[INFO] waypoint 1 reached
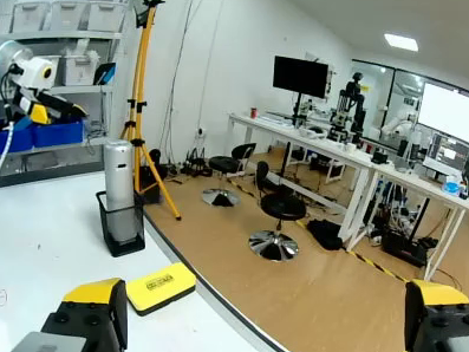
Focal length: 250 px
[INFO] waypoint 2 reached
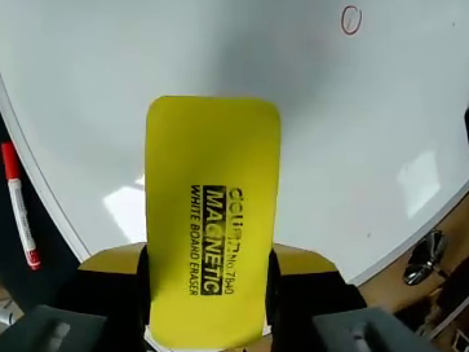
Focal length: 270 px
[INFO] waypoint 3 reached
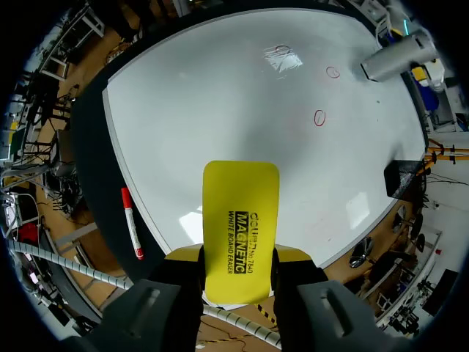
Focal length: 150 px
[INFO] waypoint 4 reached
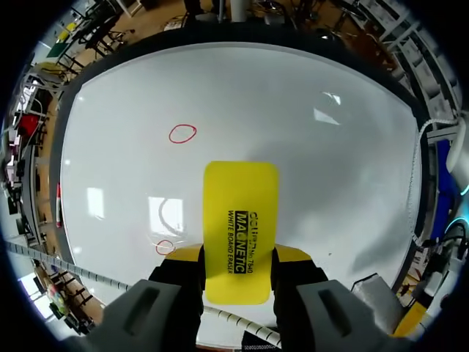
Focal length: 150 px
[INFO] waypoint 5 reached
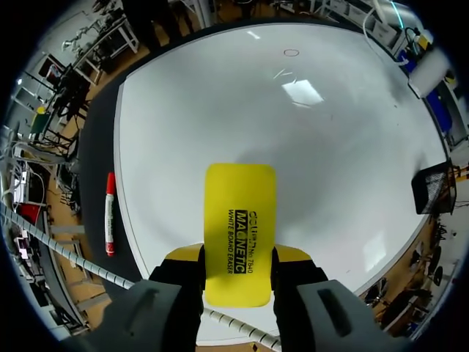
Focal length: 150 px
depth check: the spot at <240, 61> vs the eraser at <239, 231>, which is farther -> the spot at <240, 61>
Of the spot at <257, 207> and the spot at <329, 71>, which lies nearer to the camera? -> the spot at <257, 207>
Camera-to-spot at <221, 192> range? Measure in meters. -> about 0.10 meters
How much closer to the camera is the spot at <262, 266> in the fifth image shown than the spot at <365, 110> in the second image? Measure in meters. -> 0.15 meters
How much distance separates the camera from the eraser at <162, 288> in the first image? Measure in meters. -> about 0.33 meters
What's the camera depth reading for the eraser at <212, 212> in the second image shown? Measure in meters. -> about 0.09 meters
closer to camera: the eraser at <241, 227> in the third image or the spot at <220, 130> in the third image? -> the eraser at <241, 227> in the third image
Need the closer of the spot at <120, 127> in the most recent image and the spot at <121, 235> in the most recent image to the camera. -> the spot at <121, 235> in the most recent image
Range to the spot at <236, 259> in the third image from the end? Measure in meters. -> about 0.08 meters
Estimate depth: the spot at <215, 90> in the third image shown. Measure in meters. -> about 0.22 meters
